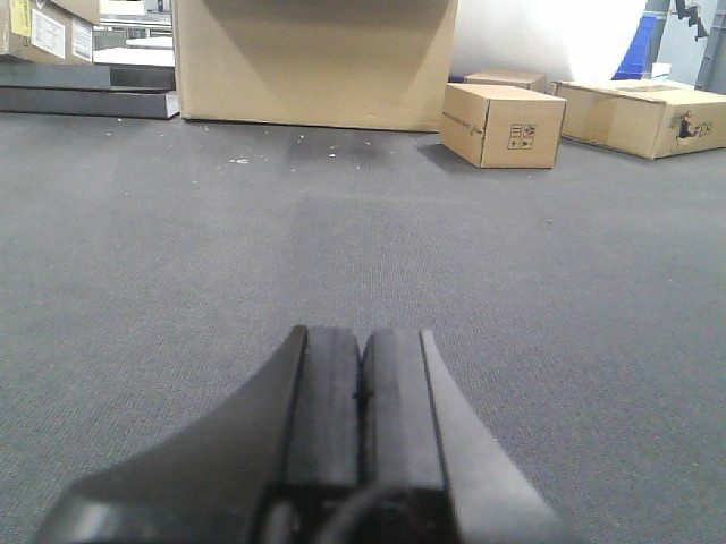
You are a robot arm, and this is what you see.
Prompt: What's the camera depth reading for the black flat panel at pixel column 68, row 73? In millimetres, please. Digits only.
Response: 870

